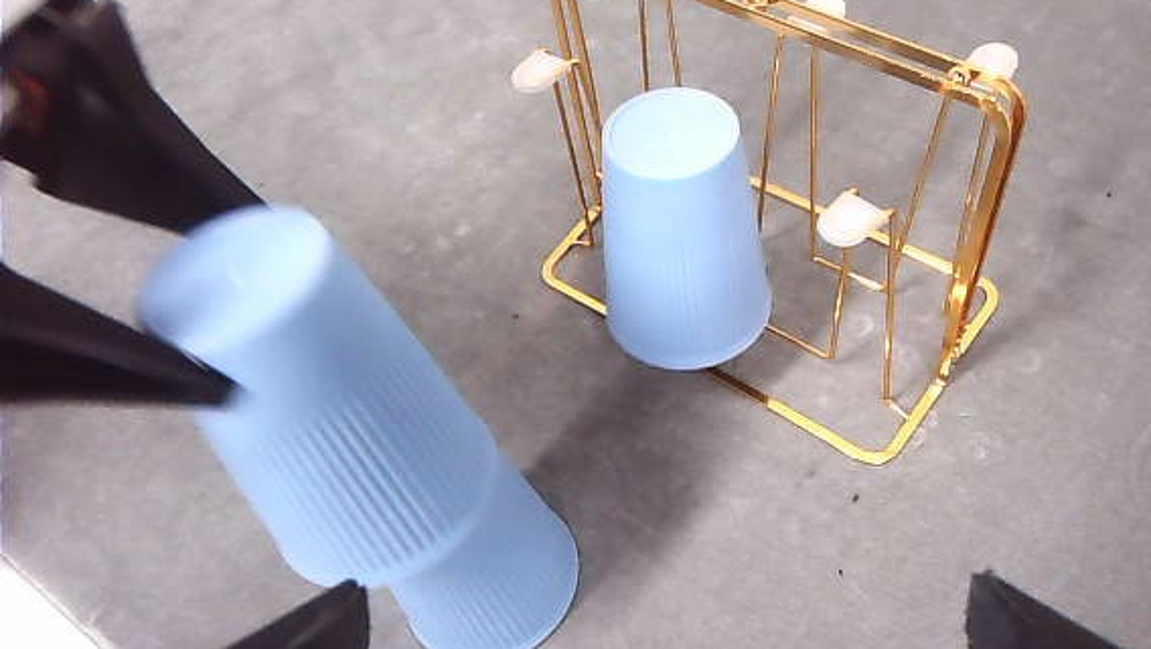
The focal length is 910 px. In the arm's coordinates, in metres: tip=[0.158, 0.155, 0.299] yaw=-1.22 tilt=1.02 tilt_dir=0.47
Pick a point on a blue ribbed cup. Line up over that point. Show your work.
Blue ribbed cup: at (375, 481)
Where the gripper would land: below the image
Error right in the image ≈ -0.114 m
Error up in the image ≈ 0.099 m
Image right, in the arm's axes = (cos(yaw), sin(yaw)) = (cos(-1.22), sin(-1.22)) = (0.344, -0.939)
Image up, in the arm's axes = (-sin(yaw), cos(yaw)) = (0.939, 0.344)
Move = error right × image right + error up × image up = -0.114 × (0.344, -0.939) + 0.099 × (0.939, 0.344) = (0.054, 0.141) m
New position = tip + move = (0.158, 0.155) + (0.054, 0.141) = (0.212, 0.296) m
Length of the move = √(0.054² + 0.141²) = 0.151 m
Already lined up (within 0.02 m)? 0.151 ≥ 0.02, so no
